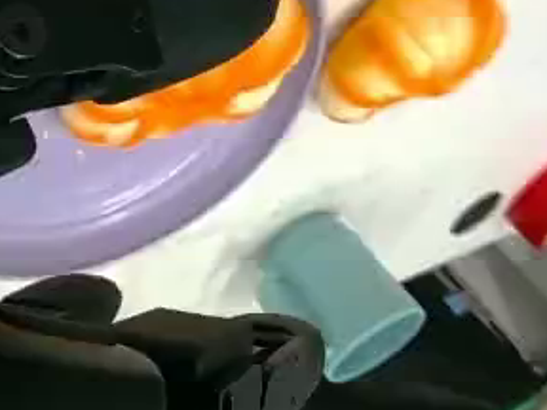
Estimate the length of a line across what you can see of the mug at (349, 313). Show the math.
Real size ≈ 11.8 cm
Endpoints: (278, 234), (388, 357)
Size in pixels = √((388 - 278)² + (357 - 234)²) = 165 px
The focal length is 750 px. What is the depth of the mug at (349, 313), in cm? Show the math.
Depth = focal length · real size / size in pixels = 750 · 11.8 / 165 = 53.6 cm
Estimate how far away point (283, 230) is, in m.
0.517
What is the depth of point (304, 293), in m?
0.502
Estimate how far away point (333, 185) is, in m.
0.501
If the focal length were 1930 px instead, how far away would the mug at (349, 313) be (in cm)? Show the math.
Depth = focal length · real size / size in pixels = 1930 · 11.8 / 165 = 138.0 cm
